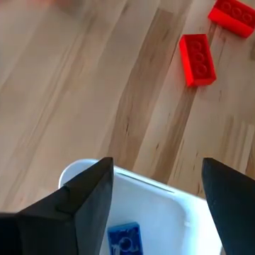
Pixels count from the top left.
**Question:** How far does the blue block at <123, 237> sit from the gripper fingertips? No need to be exact.
**Answer:** 15 cm

